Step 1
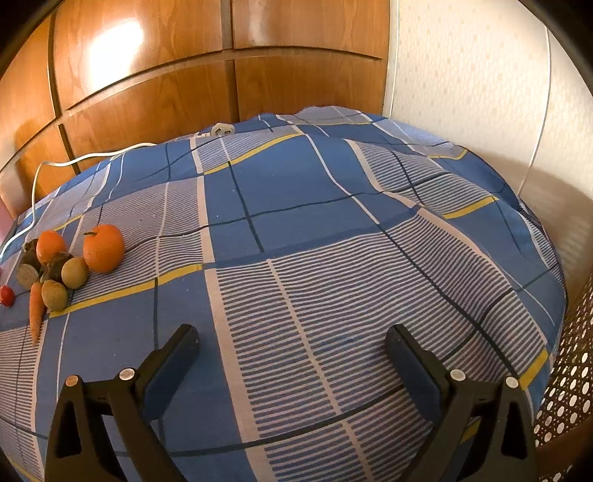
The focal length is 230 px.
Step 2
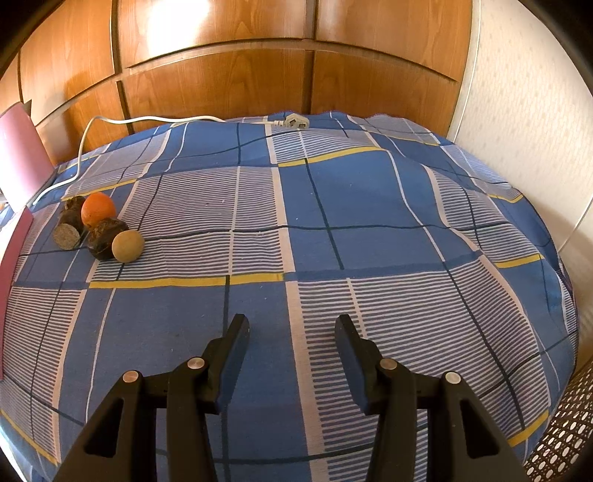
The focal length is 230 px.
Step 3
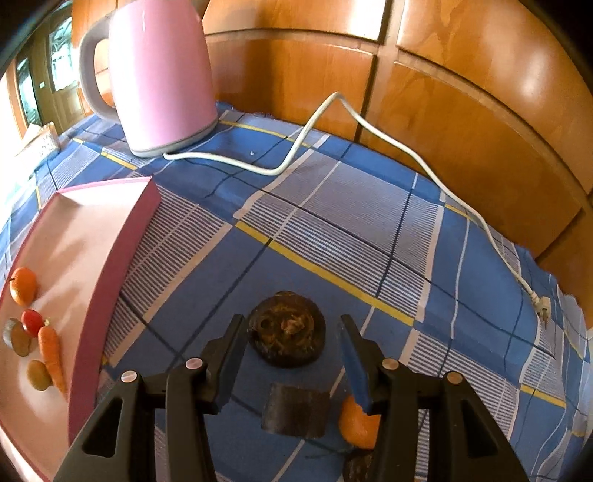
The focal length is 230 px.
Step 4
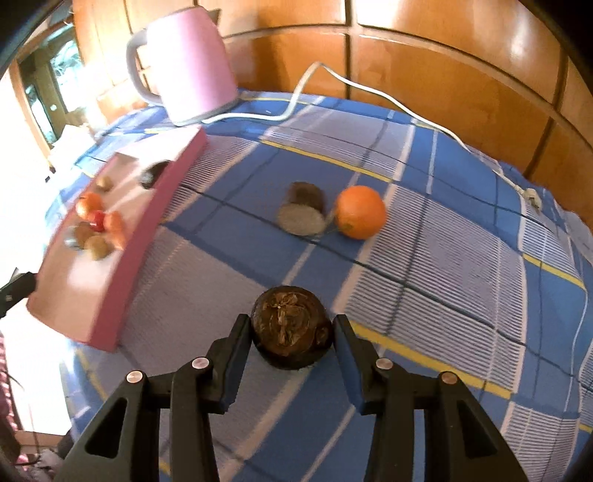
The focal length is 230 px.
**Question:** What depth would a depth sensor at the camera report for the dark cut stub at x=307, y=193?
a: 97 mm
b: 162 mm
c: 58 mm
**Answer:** b

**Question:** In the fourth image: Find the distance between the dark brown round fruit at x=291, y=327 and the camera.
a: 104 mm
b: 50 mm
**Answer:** a

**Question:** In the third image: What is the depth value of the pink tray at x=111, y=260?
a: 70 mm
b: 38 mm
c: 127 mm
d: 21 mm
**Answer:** c

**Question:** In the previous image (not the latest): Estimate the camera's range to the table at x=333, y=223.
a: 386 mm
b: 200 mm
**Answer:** b

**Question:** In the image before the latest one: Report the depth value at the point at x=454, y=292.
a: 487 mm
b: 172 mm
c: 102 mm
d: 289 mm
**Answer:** b

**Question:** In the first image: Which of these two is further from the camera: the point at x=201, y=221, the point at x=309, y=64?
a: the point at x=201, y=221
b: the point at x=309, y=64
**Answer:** b

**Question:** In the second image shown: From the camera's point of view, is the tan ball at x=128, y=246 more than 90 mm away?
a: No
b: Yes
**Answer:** b

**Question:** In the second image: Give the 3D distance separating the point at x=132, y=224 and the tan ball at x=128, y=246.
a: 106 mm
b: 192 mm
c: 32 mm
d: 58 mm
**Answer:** d

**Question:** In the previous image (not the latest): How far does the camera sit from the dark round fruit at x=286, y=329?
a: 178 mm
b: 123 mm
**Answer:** b

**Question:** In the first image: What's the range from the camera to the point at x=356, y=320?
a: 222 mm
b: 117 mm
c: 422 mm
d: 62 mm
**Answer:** b

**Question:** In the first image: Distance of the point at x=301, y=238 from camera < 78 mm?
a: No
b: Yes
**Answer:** a

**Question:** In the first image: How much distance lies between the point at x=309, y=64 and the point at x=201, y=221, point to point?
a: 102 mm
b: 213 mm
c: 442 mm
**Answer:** c

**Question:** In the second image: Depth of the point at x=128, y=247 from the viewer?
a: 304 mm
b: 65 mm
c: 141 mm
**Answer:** c

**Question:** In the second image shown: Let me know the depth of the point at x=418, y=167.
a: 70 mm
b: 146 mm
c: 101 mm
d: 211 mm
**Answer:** d

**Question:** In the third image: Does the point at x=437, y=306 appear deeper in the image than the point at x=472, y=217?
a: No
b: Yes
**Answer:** a

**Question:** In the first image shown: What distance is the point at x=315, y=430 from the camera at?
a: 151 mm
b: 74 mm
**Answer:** b

